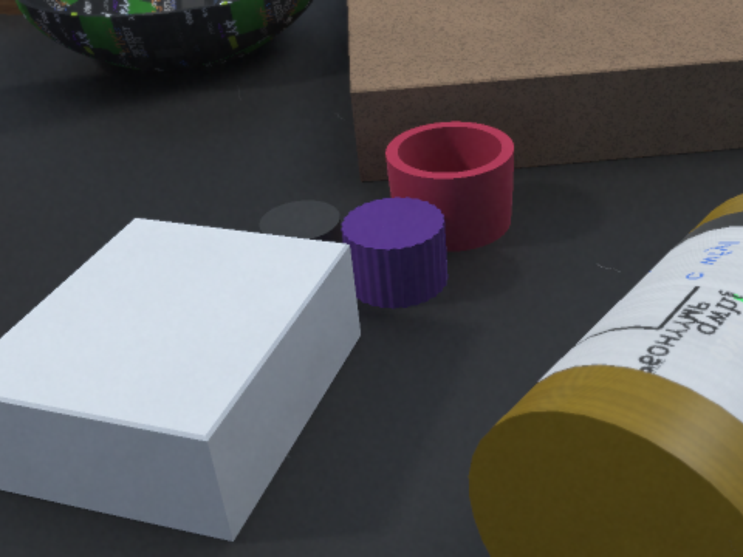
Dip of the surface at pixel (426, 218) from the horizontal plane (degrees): 0°
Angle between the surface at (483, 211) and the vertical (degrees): 3°
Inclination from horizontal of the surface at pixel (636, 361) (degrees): 12°
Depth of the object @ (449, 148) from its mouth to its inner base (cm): 2.5 cm
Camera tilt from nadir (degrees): 57°
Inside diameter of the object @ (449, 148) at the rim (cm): 3.6 cm
